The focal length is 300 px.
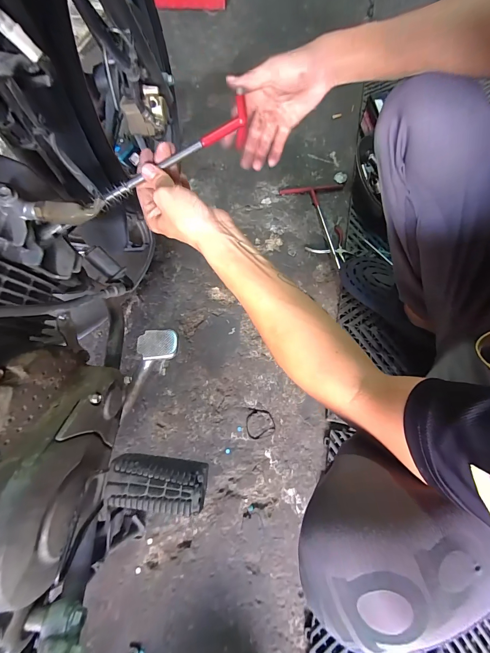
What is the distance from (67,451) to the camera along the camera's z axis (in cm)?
28.7

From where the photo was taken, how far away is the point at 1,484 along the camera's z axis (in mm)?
253

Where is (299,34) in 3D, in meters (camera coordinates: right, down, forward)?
(0.222, -1.177, 1.062)

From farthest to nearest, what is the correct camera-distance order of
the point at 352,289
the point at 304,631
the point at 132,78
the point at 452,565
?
the point at 352,289 > the point at 304,631 > the point at 132,78 > the point at 452,565

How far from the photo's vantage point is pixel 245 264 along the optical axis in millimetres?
321

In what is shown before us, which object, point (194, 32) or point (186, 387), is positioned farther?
point (194, 32)

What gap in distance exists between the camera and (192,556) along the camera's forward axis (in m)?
0.55

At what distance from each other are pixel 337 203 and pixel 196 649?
0.95 m

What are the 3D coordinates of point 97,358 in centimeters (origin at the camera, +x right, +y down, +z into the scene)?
(-30.6, 6.0, 66.8)

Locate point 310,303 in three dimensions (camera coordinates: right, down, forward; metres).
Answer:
(0.075, -0.029, 0.321)

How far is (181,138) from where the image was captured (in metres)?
0.88

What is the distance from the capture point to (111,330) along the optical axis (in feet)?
1.53

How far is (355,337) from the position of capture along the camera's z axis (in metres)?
0.64

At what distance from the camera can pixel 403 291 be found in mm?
548

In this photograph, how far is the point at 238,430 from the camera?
0.61 m

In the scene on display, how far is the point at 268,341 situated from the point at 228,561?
1.472ft

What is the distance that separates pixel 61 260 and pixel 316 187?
2.235ft

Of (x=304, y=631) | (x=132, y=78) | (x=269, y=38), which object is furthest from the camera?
(x=269, y=38)

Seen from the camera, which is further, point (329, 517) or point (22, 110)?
point (22, 110)

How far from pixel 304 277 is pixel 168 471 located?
0.53m

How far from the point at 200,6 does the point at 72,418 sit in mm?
1672

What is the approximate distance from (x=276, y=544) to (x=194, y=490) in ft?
1.13

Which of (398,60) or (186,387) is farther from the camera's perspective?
(186,387)
